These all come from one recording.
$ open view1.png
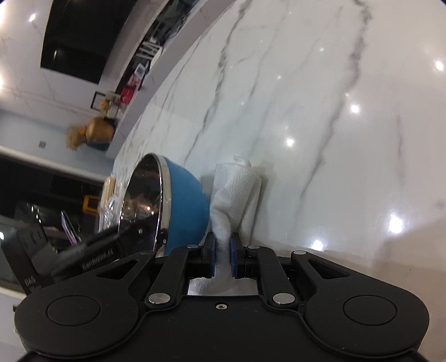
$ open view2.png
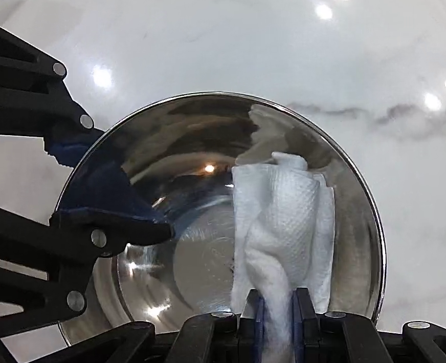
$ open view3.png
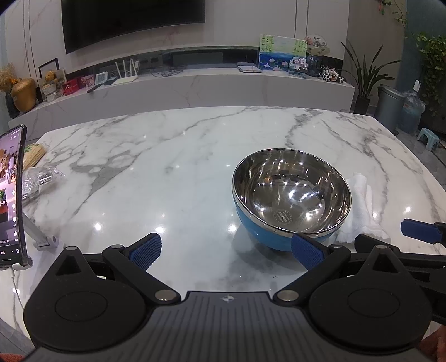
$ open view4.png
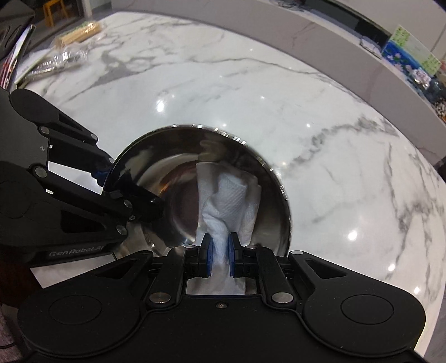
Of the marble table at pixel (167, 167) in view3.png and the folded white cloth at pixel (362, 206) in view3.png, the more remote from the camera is the marble table.
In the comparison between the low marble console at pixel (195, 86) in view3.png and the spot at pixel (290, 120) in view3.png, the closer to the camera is the spot at pixel (290, 120) in view3.png.
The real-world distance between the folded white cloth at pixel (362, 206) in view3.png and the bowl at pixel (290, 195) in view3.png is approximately 111 millimetres.
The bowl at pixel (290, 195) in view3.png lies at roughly 236 millimetres from the camera.
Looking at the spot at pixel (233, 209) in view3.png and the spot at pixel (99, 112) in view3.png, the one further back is the spot at pixel (99, 112) in view3.png.
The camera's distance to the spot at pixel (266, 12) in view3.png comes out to 1141 millimetres.
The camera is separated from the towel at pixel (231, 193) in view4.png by 138 millimetres.
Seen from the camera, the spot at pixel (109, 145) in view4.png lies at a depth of 232 millimetres.
